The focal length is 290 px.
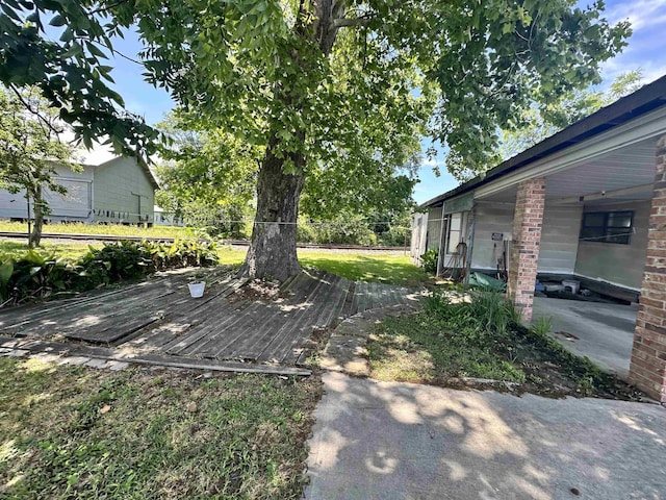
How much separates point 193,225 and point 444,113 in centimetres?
798

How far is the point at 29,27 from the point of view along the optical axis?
2.04 m

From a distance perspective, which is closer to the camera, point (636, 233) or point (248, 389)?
point (248, 389)

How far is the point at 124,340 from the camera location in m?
3.59

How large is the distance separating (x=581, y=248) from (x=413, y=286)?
541cm

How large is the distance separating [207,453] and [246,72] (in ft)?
17.5

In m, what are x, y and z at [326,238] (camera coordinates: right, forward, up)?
(-0.45, 19.64, 0.80)

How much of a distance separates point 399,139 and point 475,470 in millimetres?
8742

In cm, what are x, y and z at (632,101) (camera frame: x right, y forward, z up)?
(261, 255, 129)

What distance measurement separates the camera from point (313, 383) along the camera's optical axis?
9.12ft

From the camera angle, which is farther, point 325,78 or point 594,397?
point 325,78

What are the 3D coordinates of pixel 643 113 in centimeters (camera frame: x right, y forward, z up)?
(286, 269, 126)

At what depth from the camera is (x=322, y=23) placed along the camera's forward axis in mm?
6258

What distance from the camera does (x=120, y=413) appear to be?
2.22 metres

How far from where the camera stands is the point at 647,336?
2.79 metres

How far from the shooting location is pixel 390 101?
6.73 m

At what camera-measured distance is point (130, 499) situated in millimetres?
1518

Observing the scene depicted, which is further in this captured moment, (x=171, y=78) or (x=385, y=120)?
(x=385, y=120)

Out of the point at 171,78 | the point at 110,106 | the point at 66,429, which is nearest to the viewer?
the point at 66,429

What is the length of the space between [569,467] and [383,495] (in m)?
1.26

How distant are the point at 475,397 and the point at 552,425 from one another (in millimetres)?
563

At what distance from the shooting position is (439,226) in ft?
37.5

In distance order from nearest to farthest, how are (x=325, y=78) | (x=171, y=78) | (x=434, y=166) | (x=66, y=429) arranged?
(x=66, y=429) < (x=171, y=78) < (x=325, y=78) < (x=434, y=166)
